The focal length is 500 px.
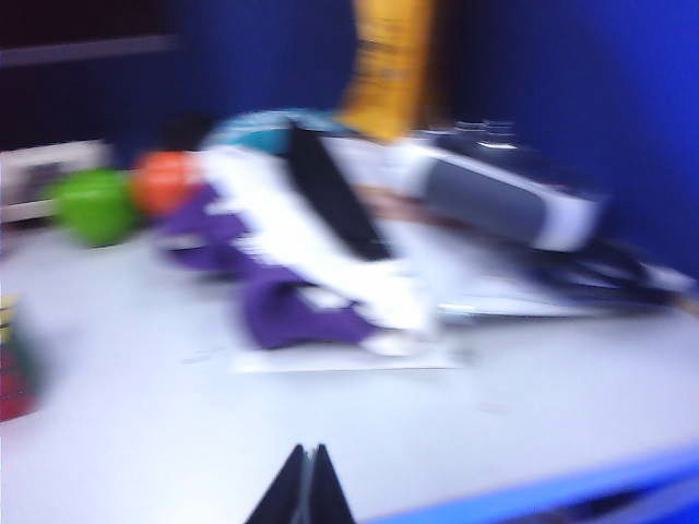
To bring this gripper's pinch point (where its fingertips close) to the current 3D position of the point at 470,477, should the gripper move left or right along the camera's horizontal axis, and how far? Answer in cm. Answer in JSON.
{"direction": "right", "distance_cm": 6.8}

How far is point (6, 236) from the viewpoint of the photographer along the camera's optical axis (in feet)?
1.632

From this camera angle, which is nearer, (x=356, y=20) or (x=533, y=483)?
(x=533, y=483)

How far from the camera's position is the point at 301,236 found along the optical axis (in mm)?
385

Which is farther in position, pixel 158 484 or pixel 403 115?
pixel 403 115

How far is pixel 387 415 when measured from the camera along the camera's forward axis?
29.6 centimetres

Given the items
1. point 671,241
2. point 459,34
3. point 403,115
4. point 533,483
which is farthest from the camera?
point 459,34

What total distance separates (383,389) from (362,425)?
3.2 cm

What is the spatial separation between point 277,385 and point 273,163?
253mm

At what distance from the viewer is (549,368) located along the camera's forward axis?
0.322 m

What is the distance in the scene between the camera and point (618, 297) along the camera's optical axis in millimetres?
332

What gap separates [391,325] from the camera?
0.310 metres

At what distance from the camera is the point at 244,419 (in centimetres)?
30.0

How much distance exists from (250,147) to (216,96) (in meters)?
0.139

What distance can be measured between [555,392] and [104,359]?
0.305 m

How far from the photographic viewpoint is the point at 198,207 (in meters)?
0.423

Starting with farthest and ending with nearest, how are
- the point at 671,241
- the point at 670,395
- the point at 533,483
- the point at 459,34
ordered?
the point at 459,34 > the point at 671,241 > the point at 670,395 > the point at 533,483

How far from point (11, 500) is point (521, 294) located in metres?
0.324

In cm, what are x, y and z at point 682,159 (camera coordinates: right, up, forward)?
(22.7, 7.0, 34.6)

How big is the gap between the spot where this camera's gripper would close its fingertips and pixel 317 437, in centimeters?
20.1

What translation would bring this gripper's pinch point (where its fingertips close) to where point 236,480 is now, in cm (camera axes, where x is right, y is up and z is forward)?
(-5.4, -8.0, 16.9)

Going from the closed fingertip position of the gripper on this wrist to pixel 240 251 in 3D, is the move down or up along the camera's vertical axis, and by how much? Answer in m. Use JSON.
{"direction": "up", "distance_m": 0.044}

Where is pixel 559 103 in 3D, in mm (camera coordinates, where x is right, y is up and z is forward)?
(189, 146, 463)

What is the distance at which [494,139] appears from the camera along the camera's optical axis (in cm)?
40.8

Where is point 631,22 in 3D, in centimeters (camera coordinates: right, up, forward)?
(20.2, 17.4, 36.4)

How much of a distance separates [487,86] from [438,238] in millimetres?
289

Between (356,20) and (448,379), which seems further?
(356,20)
